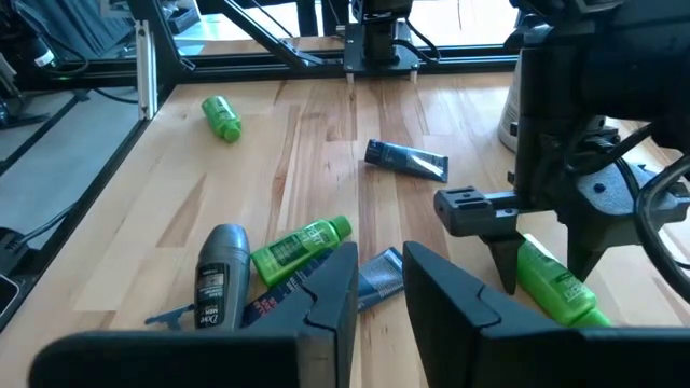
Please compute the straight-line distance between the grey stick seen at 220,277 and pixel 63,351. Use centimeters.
Approximately 27.4 cm.
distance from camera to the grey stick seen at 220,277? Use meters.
Approximately 0.290 m.
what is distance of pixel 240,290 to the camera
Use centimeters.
Approximately 29.3 cm.
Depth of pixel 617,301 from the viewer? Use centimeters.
Approximately 30.0 cm.
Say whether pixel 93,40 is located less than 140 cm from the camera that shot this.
No.
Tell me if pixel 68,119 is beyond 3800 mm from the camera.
No.
